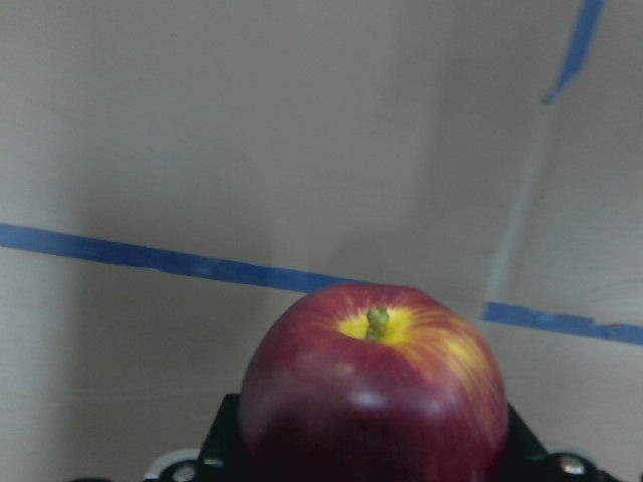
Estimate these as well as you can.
- If I'm looking through this camera, how far away is the spot at pixel column 48, row 203 (cm)? Number only.
= 19.2
- So how far away from us is the spot at pixel column 404, row 178 in this picture (cm)? Number only.
= 20.6
- How far away from the viewer does the spot at pixel column 461, row 430 sit (cm)? Number only.
= 11.5
- What's the camera-distance offset of the spot at pixel column 576, row 380 beyond the spot at pixel column 226, row 402 (cm)? Number only.
= 9.5
- i need the depth for the spot at pixel column 282, row 200
I need it in cm. Number only.
= 20.2
